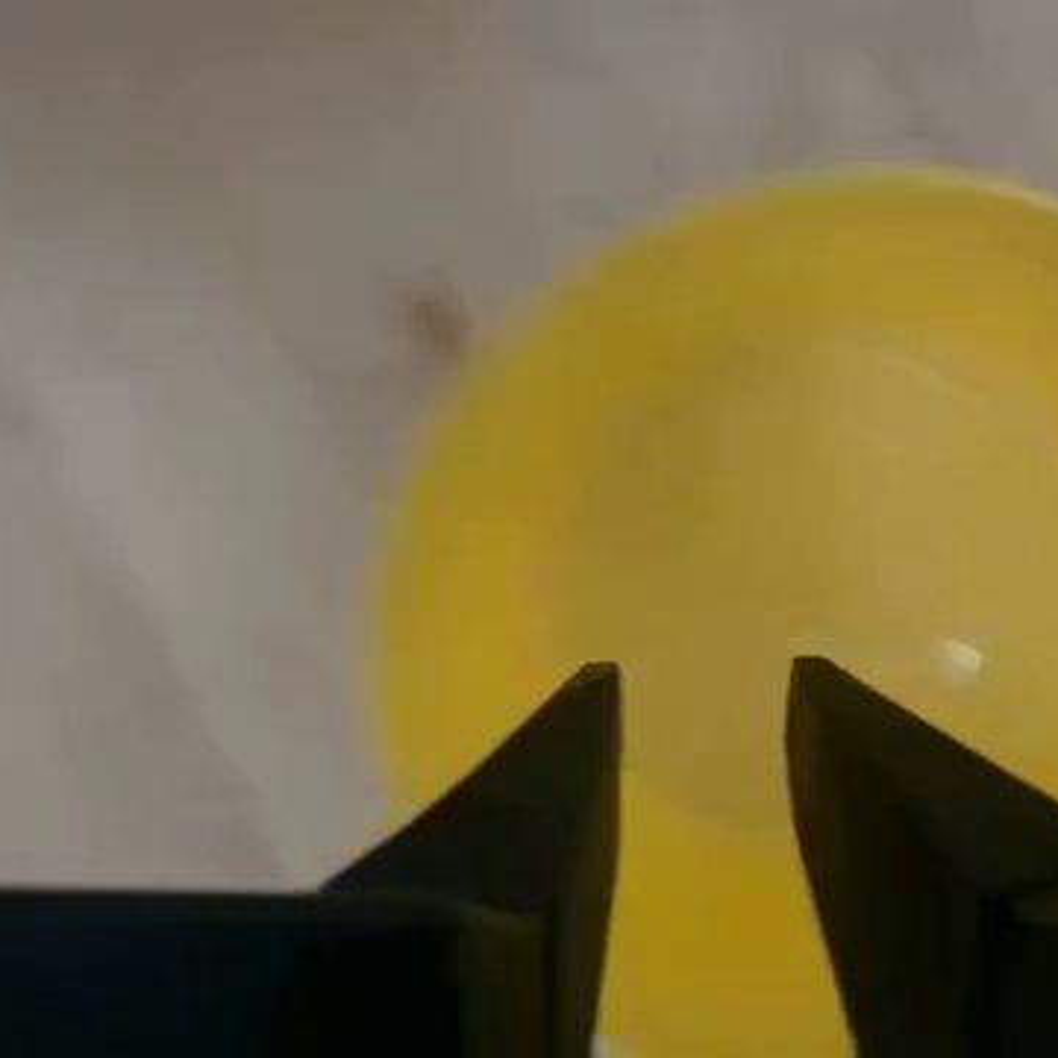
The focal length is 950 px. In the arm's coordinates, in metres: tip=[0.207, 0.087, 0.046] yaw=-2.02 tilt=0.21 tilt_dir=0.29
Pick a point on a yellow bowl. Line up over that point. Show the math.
Yellow bowl: at (880, 559)
Where the gripper would land: (713, 587)
Error right in the image ≈ 0.026 m
Error up in the image ≈ 0.006 m
Image right, in the arm's axes = (cos(yaw), sin(yaw)) = (cos(-2.02), sin(-2.02)) = (-0.434, -0.901)
Image up, in the arm's axes = (-sin(yaw), cos(yaw)) = (0.901, -0.434)
Move = error right · image right + error up · image up = 0.026 · (-0.434, -0.901) + 0.006 · (0.901, -0.434) = (-0.006, -0.026) m
New position = tip + move = (0.207, 0.087) + (-0.006, -0.026) = (0.201, 0.061) m
Length of the move = √((-0.006)² + (-0.026)²) = 0.027 m
Lined up before moving (within 0.02 m)? 0.027 ≥ 0.02, so no
